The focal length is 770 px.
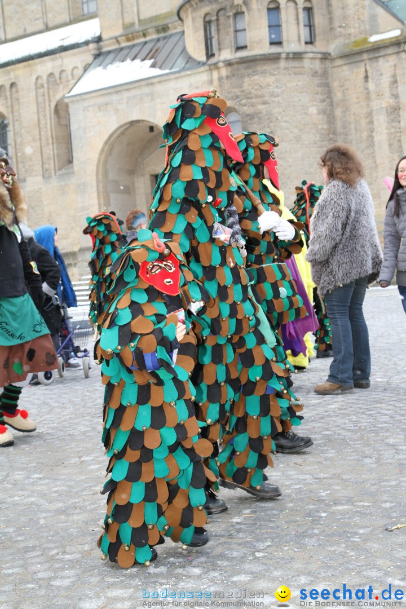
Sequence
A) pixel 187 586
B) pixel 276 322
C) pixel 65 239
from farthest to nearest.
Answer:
pixel 65 239
pixel 276 322
pixel 187 586

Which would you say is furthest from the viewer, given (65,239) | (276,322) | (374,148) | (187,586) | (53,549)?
(65,239)

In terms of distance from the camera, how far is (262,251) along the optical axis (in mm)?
5023

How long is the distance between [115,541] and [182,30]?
26636 millimetres

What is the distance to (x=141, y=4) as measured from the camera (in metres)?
29.2

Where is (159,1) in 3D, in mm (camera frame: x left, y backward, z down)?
(1624, -28969, -11388)

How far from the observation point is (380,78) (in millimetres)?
24375

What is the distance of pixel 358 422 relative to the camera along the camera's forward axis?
18.5 ft

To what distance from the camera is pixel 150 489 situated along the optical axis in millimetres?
3189

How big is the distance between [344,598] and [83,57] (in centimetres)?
3169

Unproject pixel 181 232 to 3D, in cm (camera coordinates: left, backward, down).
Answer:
(11, -381, -36)

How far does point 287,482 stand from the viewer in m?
4.31

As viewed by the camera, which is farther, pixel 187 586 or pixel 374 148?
pixel 374 148

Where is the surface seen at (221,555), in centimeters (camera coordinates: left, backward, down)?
(-8, -325, 106)

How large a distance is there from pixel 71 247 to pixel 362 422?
2704 cm

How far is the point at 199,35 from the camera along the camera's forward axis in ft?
83.1

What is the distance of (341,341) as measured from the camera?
682cm

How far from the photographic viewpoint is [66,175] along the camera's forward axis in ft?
105

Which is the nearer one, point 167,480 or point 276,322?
point 167,480

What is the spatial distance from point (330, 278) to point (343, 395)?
1.05 meters

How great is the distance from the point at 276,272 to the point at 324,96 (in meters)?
21.4

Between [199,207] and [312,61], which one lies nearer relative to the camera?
[199,207]

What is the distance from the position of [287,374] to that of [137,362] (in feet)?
4.93
